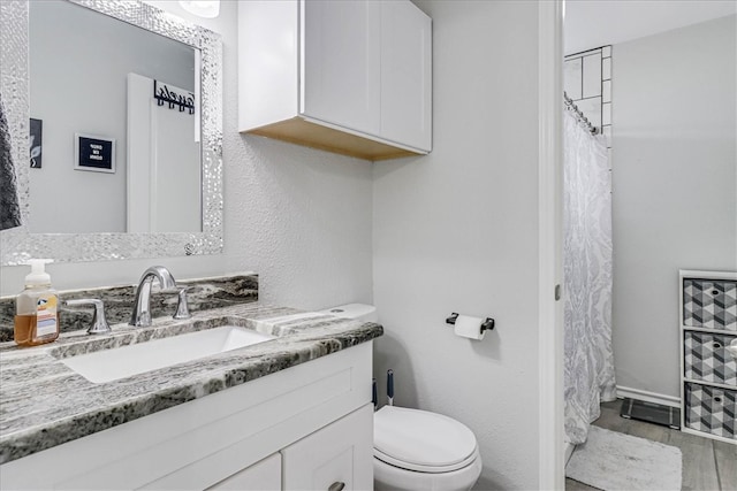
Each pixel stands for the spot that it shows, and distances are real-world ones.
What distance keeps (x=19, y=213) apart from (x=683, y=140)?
3.23 meters

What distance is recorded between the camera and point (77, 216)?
3.32ft

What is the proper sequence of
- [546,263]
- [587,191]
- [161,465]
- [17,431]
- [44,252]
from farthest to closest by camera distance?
1. [587,191]
2. [546,263]
3. [44,252]
4. [161,465]
5. [17,431]

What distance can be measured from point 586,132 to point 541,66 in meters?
1.08

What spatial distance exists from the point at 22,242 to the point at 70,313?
0.19 meters

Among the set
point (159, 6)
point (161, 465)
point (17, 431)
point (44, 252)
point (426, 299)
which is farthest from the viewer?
point (426, 299)

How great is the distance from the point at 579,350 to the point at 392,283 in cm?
106

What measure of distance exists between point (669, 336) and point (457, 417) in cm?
182

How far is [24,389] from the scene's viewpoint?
627 millimetres

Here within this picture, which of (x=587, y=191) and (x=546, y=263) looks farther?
(x=587, y=191)

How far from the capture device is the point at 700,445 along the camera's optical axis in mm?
2137

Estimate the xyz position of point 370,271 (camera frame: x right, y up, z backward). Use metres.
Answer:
(0.01, -0.12, -1.91)

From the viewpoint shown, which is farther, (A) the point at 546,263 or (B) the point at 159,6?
(A) the point at 546,263

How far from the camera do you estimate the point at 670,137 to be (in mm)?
2582

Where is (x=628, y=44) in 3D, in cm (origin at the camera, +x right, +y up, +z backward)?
(175, 135, -274)

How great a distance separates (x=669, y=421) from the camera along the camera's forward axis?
2.38 m

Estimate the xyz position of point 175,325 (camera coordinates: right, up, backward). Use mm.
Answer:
(-491, -205, -1038)

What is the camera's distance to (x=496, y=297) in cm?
157

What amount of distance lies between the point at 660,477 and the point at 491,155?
166cm

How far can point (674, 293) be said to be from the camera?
8.51 ft

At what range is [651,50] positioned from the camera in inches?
105

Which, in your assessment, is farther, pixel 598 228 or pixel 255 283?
pixel 598 228

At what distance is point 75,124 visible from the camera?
3.30ft
